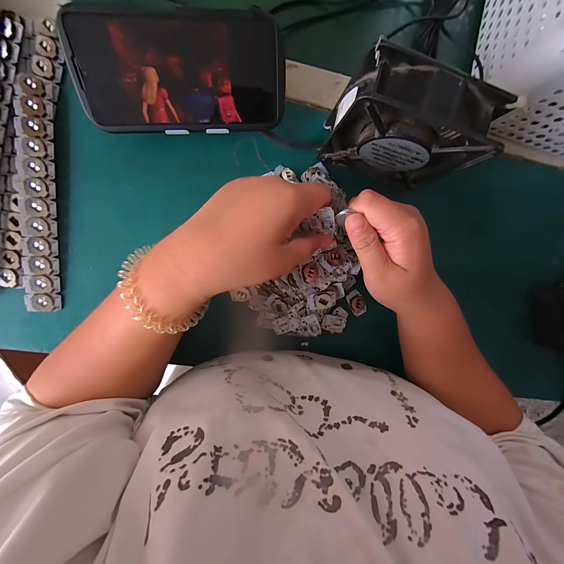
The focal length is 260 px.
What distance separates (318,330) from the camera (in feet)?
0.953

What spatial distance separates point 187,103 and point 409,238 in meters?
0.226

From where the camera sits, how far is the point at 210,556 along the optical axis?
0.125 metres

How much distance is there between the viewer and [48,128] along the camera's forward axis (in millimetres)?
249

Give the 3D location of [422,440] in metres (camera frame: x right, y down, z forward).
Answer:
(0.101, 0.114, 0.190)

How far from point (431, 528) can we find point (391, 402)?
80mm

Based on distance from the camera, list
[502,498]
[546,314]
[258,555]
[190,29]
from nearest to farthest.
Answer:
[258,555] → [502,498] → [190,29] → [546,314]

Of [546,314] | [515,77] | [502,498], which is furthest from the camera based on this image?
[546,314]

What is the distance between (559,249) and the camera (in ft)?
1.094

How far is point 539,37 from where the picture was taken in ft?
0.743

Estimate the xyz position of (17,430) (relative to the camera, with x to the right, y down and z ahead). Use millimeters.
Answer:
(-175, 99, 175)

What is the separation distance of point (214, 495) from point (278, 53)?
329 mm

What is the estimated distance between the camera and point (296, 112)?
11.35 inches

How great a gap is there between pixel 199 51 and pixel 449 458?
36.7 cm

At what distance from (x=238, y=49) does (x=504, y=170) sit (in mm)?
348

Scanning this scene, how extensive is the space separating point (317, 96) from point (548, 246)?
348 millimetres

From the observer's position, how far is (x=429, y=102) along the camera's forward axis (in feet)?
0.602

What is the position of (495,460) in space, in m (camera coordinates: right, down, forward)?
(0.157, 0.132, 0.195)

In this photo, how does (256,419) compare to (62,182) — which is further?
(62,182)

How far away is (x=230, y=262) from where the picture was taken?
17.1 centimetres

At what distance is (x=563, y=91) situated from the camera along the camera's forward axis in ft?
0.787

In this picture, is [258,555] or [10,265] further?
[10,265]

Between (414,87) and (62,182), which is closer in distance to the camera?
(414,87)
